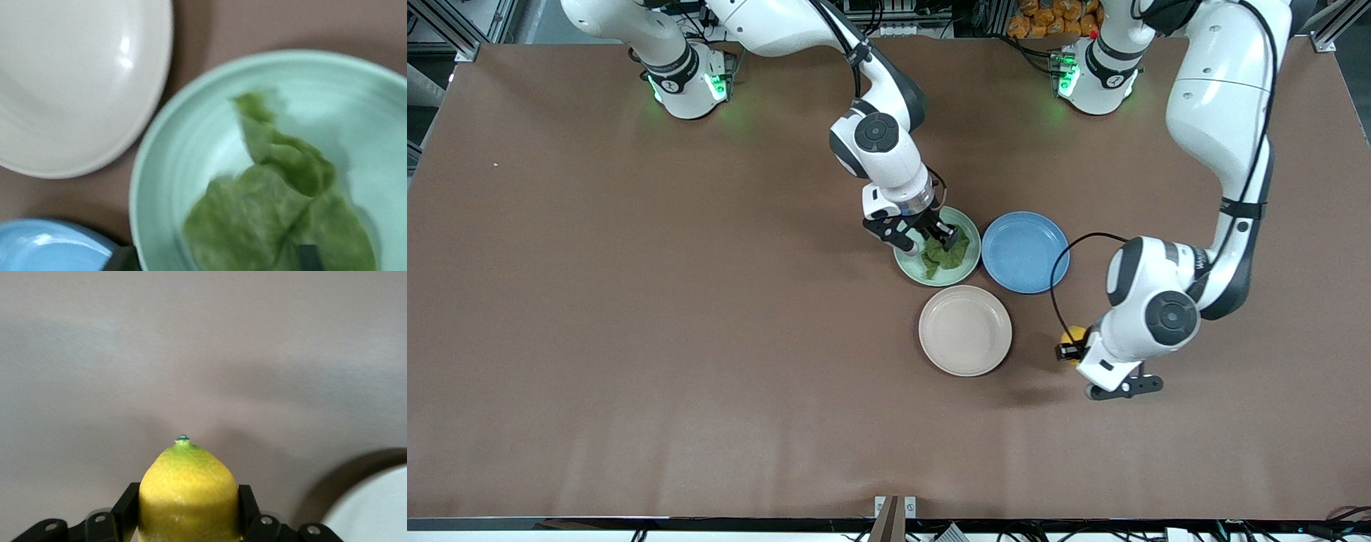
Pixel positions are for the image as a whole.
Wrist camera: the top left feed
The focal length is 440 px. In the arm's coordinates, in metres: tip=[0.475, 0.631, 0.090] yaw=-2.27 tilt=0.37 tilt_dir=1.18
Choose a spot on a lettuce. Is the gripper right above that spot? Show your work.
Lettuce: pixel (276, 226)
Spot straight below the gripper: (265, 195)
Gap right in the picture ≈ 0.007 m
Gap up in the picture ≈ -0.015 m
Picture right, in the arm's axes = (cos(yaw), sin(yaw)) = (cos(-2.27), sin(-2.27)) = (-0.644, -0.765)
Picture up, in the arm's axes = (-sin(yaw), cos(yaw)) = (0.765, -0.644)
Move = gap right · picture right + gap up · picture up = 0.007 · (-0.644, -0.765) + (-0.015) · (0.765, -0.644) = (-0.016, 0.004) m
Target = tip + move = (0.475, 0.631) + (-0.016, 0.004) = (0.459, 0.635) m
Distance to move = √((-0.016)² + 0.004²) = 0.016 m
Lined up (within 0.02 m)? 0.016 < 0.02, so yes
